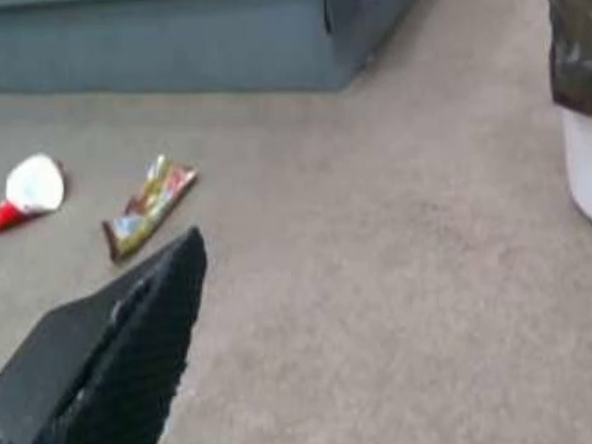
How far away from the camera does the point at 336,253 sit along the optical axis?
85.7 cm

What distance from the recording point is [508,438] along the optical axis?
56.7 cm

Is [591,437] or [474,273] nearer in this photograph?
[591,437]

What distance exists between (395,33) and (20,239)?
0.804 metres

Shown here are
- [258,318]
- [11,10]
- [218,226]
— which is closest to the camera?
[258,318]

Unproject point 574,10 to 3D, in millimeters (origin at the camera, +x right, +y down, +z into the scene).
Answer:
(310, -178, 637)

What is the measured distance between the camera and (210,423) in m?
0.696

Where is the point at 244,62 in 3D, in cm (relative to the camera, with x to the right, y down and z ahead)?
(-10.4, -25.2, 132.2)

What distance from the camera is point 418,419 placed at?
0.622 metres

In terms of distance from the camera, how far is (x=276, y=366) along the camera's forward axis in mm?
726

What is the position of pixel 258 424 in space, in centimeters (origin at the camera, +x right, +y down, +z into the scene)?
(-3.8, 16.5, 67.5)

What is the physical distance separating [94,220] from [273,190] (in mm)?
325

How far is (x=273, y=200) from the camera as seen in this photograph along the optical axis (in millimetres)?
993

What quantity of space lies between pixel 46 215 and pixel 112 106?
36.6 centimetres

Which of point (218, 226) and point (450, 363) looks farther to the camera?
point (218, 226)

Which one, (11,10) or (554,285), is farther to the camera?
(11,10)

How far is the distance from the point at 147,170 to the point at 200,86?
0.884 feet

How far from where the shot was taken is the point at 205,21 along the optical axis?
51.98 inches

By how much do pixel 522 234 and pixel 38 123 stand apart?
1.175 meters

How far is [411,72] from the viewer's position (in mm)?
1207

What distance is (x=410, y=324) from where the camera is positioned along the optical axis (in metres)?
0.720

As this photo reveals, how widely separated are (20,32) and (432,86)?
1066 mm

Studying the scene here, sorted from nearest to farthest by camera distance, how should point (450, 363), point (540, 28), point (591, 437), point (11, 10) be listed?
point (591, 437)
point (450, 363)
point (540, 28)
point (11, 10)
